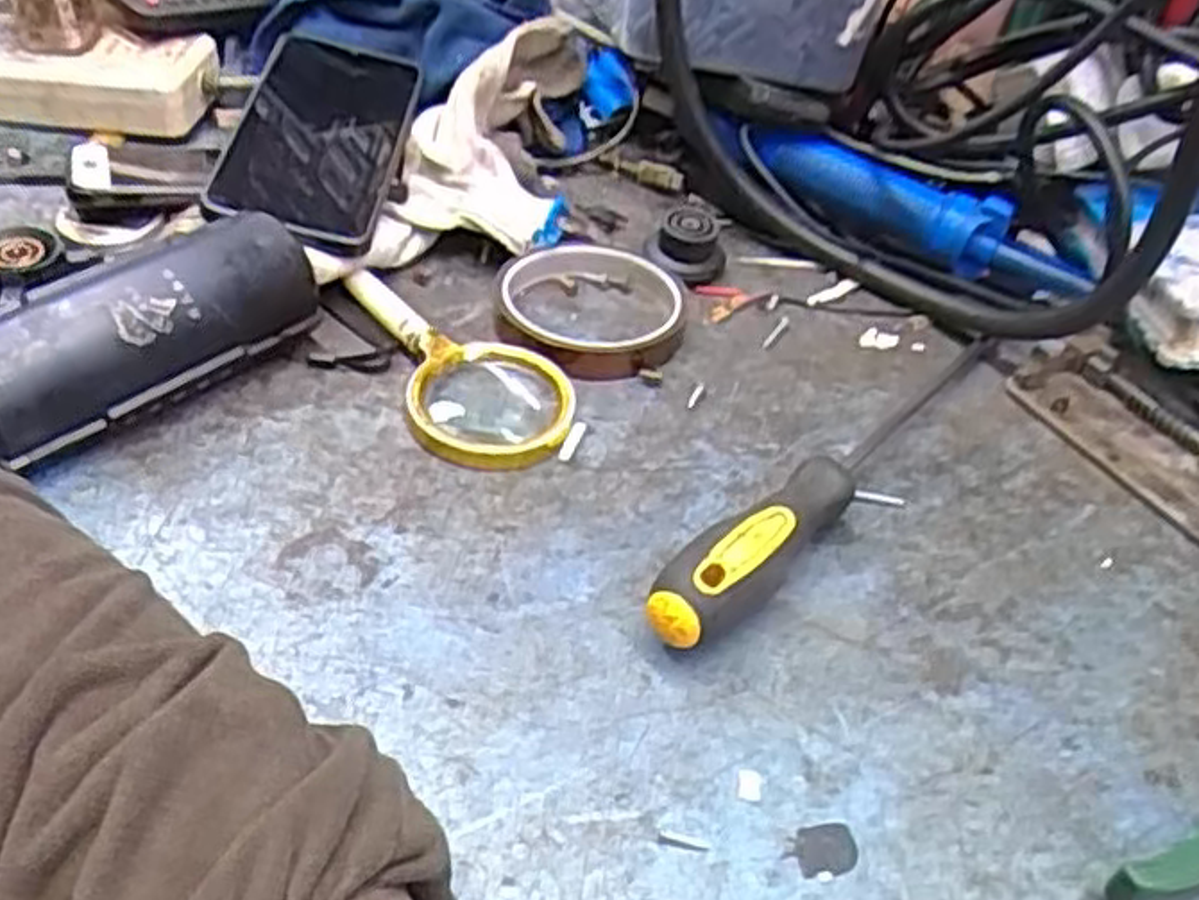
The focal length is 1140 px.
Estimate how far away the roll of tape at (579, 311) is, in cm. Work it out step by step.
Endpoints: (495, 313), (686, 313)
True size ≈ 8.8 cm
Size in pixels = 686 - 495 = 191 px
Depth = focal length · true size / size in pixels = 1140 · 8.8 / 191 = 52.5 cm
